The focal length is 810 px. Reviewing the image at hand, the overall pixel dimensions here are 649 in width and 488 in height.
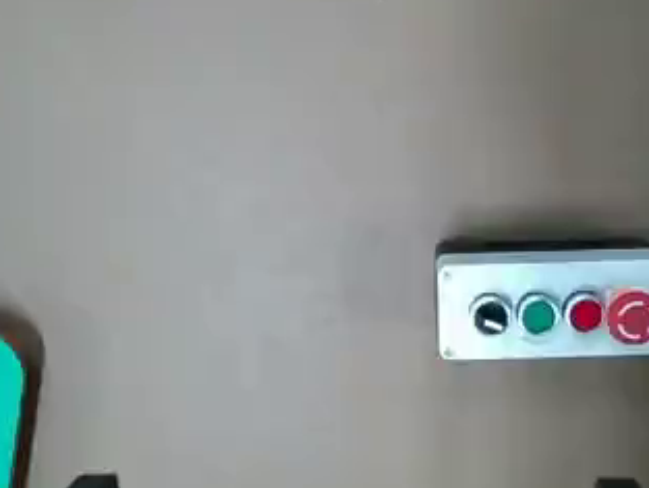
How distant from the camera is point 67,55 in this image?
62.1 centimetres

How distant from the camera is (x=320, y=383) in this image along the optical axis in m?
0.664

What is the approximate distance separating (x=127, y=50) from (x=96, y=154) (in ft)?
0.274

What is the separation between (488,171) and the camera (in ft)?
1.997

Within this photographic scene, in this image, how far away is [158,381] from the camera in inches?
26.68

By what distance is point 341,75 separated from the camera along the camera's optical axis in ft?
1.981

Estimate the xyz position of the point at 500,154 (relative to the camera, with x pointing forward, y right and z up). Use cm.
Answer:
(60.5, 13.5, 6.8)

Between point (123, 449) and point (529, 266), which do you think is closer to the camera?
point (529, 266)

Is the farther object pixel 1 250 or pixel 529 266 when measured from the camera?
pixel 1 250

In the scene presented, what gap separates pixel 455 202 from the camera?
617mm

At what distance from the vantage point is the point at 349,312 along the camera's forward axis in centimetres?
64.7

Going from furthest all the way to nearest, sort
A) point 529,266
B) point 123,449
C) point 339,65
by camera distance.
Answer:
point 123,449, point 339,65, point 529,266

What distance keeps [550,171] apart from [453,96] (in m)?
0.094

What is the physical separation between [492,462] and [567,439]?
0.213 ft

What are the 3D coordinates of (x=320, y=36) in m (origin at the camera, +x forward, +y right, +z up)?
(0.598, -0.002, 0.154)

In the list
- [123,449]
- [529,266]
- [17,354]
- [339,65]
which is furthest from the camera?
[123,449]

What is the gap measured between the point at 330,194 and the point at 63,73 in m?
0.220

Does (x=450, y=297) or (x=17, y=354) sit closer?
(x=450, y=297)

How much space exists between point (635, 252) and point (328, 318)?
0.797ft

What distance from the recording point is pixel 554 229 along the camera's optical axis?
2.015 feet

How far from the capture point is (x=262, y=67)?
608mm

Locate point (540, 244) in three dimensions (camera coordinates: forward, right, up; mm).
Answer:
(618, 169, 0)

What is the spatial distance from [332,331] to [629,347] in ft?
0.757
